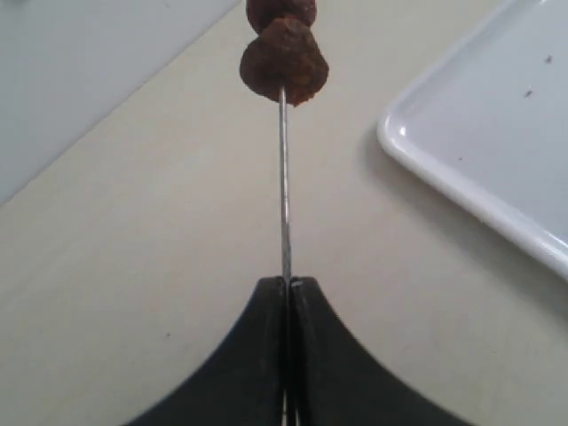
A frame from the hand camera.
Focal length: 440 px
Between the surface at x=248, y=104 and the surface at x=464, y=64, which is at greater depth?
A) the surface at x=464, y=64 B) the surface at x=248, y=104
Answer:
B
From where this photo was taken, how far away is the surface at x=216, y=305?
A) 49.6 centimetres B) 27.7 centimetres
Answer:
B
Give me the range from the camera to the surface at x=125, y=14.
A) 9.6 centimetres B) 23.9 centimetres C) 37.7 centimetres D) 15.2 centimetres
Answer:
C
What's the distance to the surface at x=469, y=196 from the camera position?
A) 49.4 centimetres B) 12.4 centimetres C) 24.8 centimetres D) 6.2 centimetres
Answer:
C
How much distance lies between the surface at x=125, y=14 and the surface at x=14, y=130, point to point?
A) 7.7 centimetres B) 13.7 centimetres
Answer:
B
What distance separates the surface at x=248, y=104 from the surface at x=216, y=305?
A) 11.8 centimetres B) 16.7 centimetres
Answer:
B
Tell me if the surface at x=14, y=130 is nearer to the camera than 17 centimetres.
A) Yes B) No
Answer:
B
